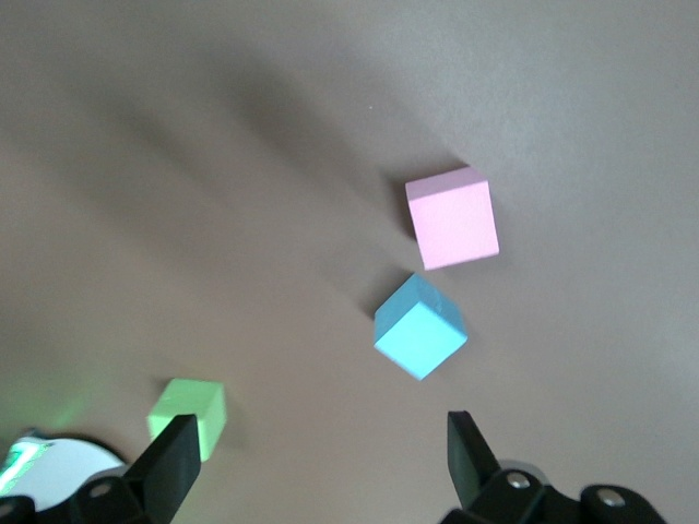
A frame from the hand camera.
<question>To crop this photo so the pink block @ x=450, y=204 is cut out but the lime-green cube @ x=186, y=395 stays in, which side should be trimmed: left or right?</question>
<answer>right</answer>
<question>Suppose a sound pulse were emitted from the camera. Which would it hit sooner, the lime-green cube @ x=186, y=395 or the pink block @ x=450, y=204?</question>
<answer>the pink block</answer>
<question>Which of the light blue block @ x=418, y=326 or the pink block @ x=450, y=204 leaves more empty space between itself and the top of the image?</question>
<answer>the light blue block</answer>
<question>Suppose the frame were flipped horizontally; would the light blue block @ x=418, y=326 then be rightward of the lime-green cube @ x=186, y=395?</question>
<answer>no</answer>
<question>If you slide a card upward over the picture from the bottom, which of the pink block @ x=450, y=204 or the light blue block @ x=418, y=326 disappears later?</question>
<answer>the pink block</answer>
